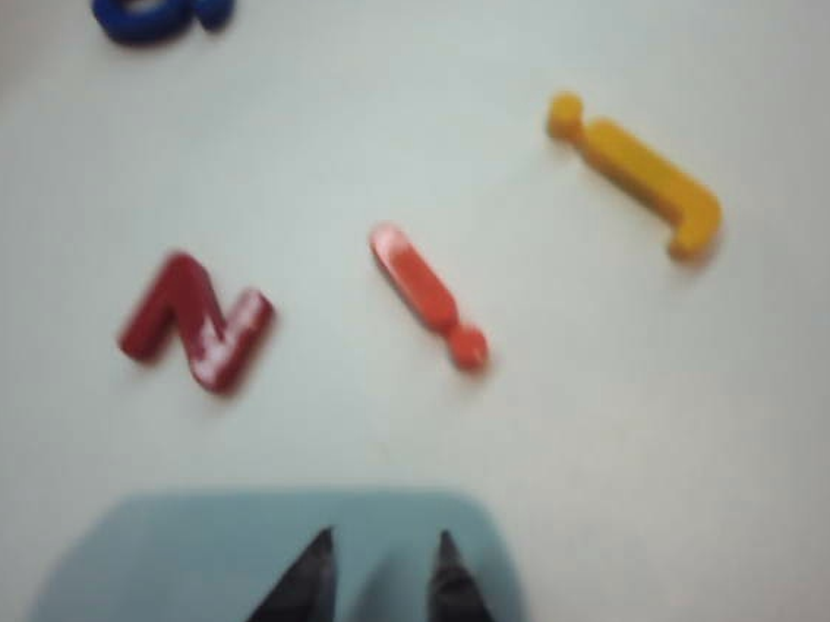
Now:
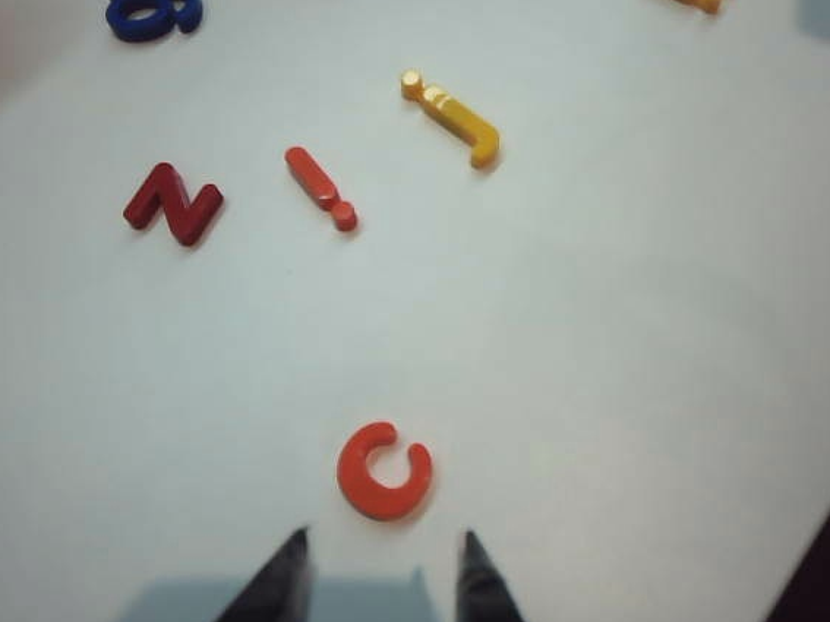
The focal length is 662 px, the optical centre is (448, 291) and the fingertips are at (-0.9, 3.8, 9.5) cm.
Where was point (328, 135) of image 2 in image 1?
[434, 202]
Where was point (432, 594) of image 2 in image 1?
out of view
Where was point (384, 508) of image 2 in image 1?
out of view
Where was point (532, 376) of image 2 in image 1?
out of view
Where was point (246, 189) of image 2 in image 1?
[309, 293]
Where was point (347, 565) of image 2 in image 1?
out of view
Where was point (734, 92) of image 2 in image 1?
out of view
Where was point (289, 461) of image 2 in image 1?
out of view
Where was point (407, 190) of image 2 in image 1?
[567, 297]
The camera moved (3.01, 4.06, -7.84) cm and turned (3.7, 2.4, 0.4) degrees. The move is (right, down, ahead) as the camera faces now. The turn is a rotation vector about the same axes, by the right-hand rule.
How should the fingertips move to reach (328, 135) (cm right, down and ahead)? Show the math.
Same point in image 1: (434, 202)
Lens distortion: small
Corrected for the turn = (434, 202) rotated by (-3.7, -2.4, -0.4) degrees = (406, 245)
Disparity in y = 245 - 135 = 110 px
Pixels from centre = 245 - 291 = -46 px
Depth = (focal length * move down - pixels from centre * move ahead) / disparity = (662 * 4.06 - (-46) * (-7.84)) / 110 = (2687.72 - 360.64) / 110 = 2327.08 / 110 = 21.2 cm
Right of the camera = (x - centre x) * depth / focal length = (328 - 448) * 21.2 / 662 = -3.8 cm
Down from the camera = (y - centre y) * depth / focal length = (135 - 291) * 21.2 / 662 = -5.0 cm
From the fingertips = (right, down, depth) - fingertips = (-3.8, -5.0, 21.2) - (-0.9, 3.8, 9.5) = (-2.9, -8.8, 11.7) cm
Is that point where the fingertips would close? no
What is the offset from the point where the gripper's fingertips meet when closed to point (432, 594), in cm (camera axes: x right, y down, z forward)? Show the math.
Same point in image 1: out of view, so can't triangulate
Depth: about 16.2 cm
Right of the camera = (x - centre x) * depth / focal length = (432 - 448) * 16.2 / 662 = -0.4 cm
Down from the camera = (y - centre y) * depth / focal length = (594 - 291) * 16.2 / 662 = 7.4 cm
From the fingertips = (right, down, depth) - fingertips = (-0.4, 7.4, 16.2) - (-0.9, 3.8, 9.5) = (0.5, 3.6, 6.7) cm
Is that point where the fingertips would close? no
